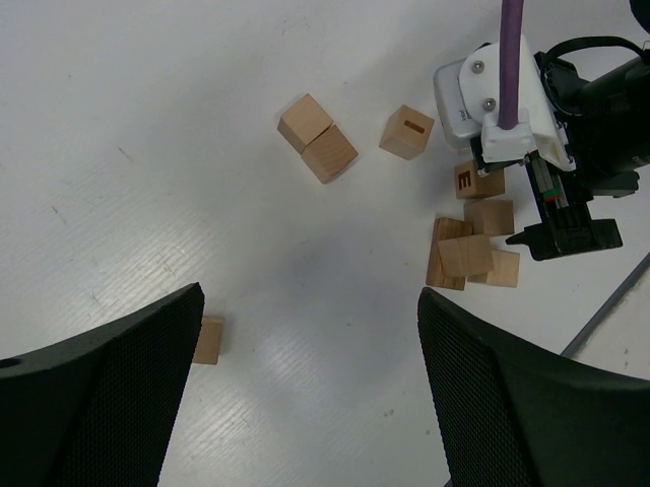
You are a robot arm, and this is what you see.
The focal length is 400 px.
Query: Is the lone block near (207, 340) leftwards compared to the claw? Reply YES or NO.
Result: YES
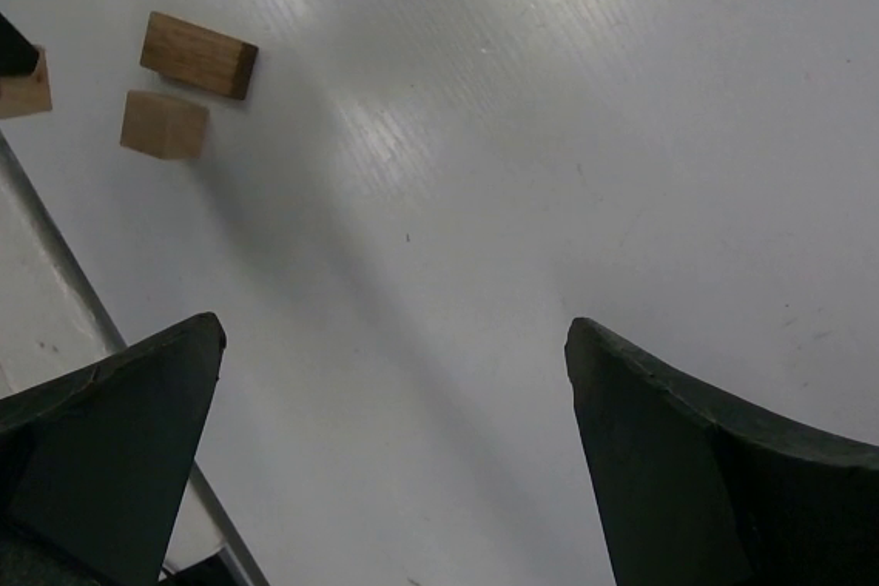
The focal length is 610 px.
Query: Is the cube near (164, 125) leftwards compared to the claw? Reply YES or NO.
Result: YES
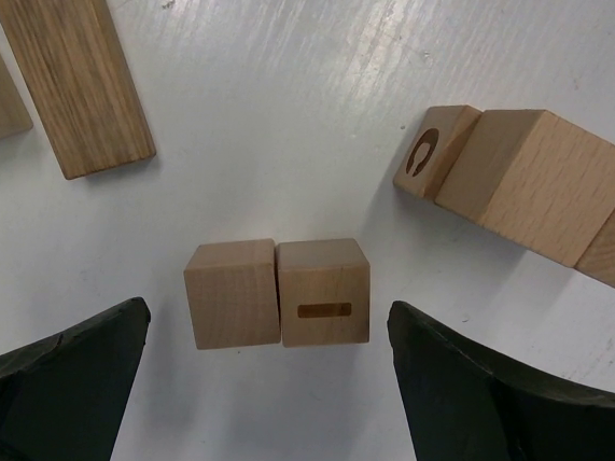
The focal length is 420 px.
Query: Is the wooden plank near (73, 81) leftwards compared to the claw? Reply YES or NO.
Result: YES
